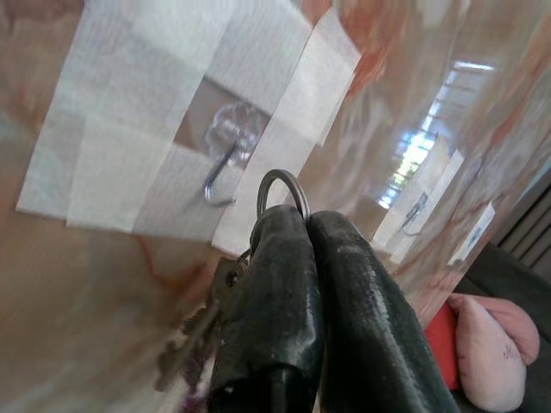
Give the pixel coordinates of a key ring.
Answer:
(284, 191)

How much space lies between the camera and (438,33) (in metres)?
0.168

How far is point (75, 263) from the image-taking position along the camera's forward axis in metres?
0.101

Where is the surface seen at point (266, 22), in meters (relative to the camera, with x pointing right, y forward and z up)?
(-0.002, 0.102, 0.052)

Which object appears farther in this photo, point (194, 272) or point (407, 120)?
point (407, 120)

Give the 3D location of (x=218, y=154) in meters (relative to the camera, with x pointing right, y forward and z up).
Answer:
(-0.018, 0.115, 0.016)

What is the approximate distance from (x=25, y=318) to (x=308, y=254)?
3.39 inches

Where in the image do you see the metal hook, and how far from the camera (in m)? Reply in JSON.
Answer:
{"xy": [210, 186], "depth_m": 0.120}

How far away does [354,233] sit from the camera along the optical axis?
83mm

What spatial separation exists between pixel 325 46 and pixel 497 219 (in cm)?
50.8

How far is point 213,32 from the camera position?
9.3 cm

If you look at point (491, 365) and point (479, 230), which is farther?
point (491, 365)

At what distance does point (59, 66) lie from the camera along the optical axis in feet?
0.245

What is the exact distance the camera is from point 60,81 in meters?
0.076

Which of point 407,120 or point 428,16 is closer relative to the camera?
point 428,16

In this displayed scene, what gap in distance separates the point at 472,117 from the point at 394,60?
0.459 ft

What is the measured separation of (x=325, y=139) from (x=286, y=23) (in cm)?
5.5

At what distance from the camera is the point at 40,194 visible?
8.5 cm

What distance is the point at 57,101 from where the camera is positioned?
3.07 inches
